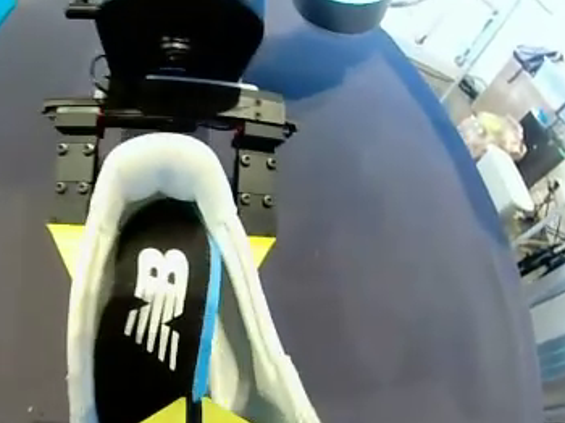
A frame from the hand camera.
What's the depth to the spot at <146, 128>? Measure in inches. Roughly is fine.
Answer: 7in
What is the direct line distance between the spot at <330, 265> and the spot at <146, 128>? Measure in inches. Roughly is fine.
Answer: 6in
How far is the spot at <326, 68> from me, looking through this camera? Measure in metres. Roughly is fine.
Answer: 0.41m
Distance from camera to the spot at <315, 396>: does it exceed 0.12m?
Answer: yes
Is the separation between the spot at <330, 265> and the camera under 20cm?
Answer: no
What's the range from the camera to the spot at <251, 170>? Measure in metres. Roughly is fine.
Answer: 0.18m
